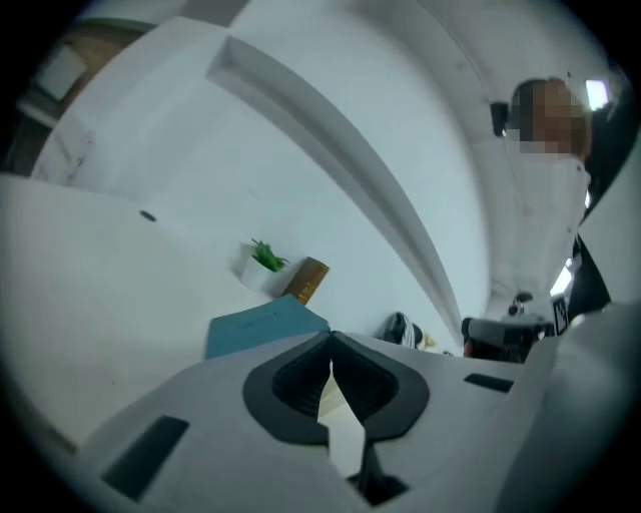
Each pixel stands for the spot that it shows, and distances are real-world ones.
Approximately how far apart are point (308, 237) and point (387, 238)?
1.550 ft

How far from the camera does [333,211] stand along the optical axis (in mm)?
667

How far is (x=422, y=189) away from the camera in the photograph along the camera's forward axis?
2.237 ft

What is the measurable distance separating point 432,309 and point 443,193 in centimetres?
107.3

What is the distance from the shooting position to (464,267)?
3.642ft

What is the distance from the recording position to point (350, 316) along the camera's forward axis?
2.637 ft

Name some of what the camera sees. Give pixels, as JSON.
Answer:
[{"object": "teal cover", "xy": [262, 326]}]

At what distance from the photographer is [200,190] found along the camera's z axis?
432mm

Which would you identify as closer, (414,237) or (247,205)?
(247,205)

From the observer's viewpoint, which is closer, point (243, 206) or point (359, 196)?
point (243, 206)

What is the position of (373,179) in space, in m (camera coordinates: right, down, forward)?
(0.248, -0.388, 0.695)

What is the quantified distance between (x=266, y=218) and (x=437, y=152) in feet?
3.629

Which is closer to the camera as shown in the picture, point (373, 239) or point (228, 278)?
point (228, 278)

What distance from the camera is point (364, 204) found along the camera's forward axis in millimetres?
732

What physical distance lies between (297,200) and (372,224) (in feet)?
1.336

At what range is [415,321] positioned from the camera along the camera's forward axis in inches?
44.80

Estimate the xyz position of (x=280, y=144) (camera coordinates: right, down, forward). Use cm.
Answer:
(-17.4, -45.7, 52.1)

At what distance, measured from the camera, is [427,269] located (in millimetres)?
1062
